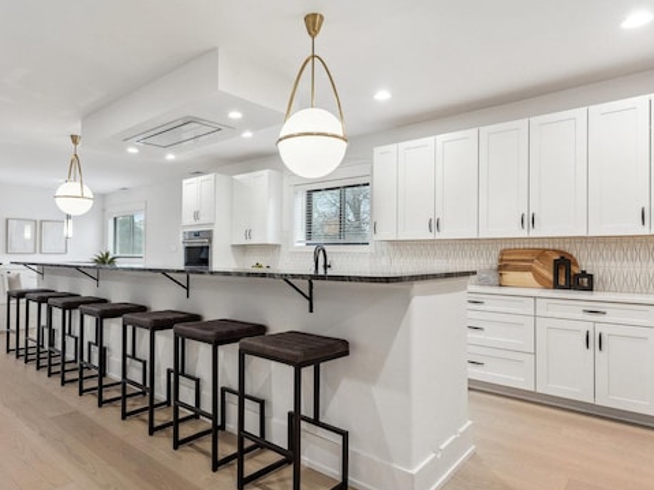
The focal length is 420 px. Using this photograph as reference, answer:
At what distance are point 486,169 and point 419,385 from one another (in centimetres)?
252

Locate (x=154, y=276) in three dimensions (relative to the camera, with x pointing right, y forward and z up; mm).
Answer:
(-1410, 3329, -257)

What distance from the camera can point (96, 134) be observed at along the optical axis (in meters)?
4.01

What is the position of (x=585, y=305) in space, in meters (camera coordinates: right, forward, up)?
(1.87, 3.31, -0.44)

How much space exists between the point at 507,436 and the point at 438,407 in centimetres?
92

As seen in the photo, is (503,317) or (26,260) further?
(26,260)

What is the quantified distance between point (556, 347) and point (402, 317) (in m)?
2.01

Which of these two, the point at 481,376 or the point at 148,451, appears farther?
the point at 481,376

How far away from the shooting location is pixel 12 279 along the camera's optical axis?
18.6 feet

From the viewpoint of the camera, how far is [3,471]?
2.03 m

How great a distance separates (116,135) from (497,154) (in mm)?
3472

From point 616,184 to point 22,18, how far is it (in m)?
4.18

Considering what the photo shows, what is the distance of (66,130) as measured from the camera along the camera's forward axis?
455cm

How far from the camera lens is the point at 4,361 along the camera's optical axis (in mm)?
4121

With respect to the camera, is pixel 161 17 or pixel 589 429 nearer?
pixel 161 17

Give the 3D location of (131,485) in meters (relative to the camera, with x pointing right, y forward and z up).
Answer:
(-0.96, 1.99, -1.19)

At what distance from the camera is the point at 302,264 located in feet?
18.3

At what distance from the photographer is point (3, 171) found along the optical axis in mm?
6579

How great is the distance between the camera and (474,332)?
3787 millimetres

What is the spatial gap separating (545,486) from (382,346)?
3.65 ft

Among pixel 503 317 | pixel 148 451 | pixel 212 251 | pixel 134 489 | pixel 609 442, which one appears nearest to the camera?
pixel 134 489

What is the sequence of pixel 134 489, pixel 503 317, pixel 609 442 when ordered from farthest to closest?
pixel 503 317, pixel 609 442, pixel 134 489

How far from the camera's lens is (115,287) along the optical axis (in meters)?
3.73
